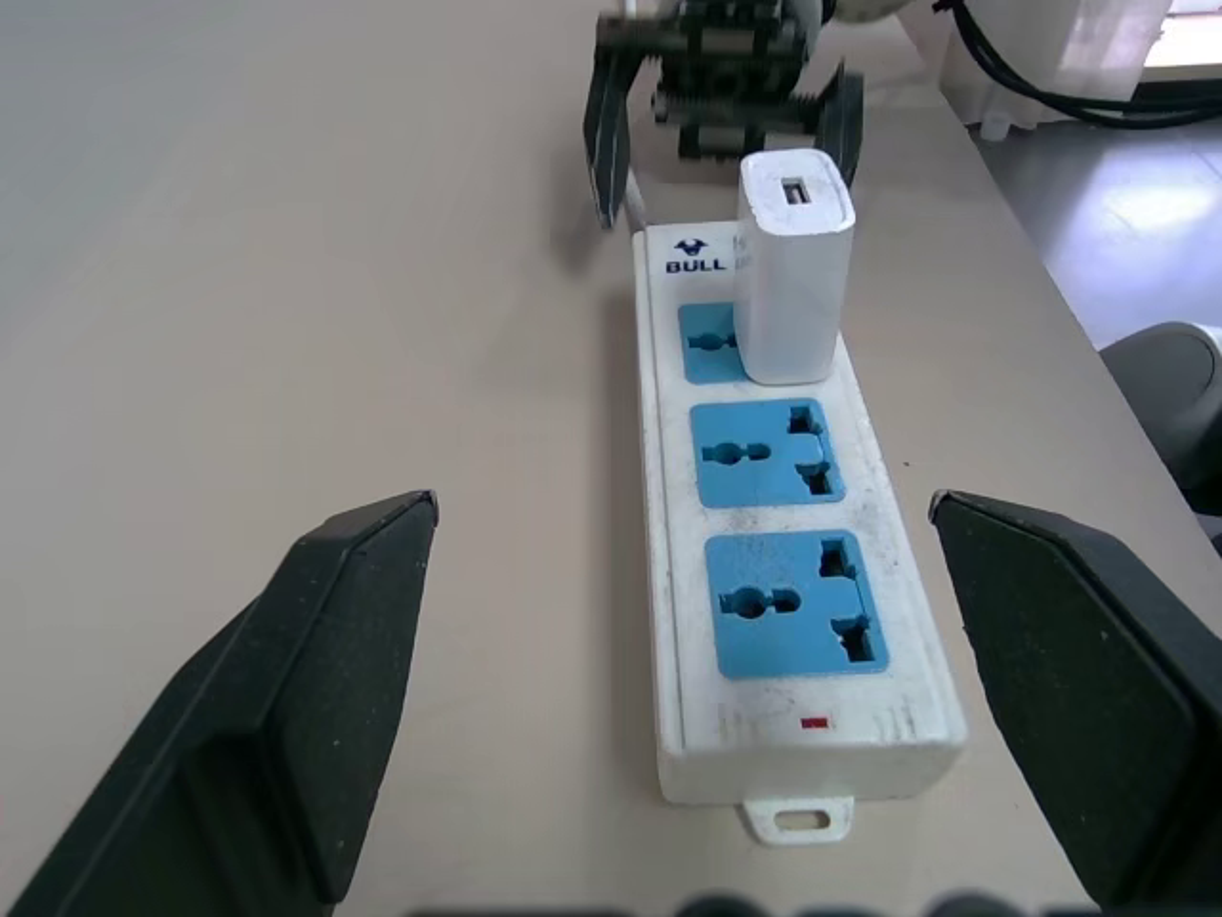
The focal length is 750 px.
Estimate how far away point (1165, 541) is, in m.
0.20
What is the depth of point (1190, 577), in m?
0.19
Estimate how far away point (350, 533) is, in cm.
7.9
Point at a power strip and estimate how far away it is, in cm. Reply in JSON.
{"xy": [804, 688], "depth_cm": 14.3}
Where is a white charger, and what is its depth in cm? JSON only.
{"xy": [795, 205], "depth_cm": 17.0}
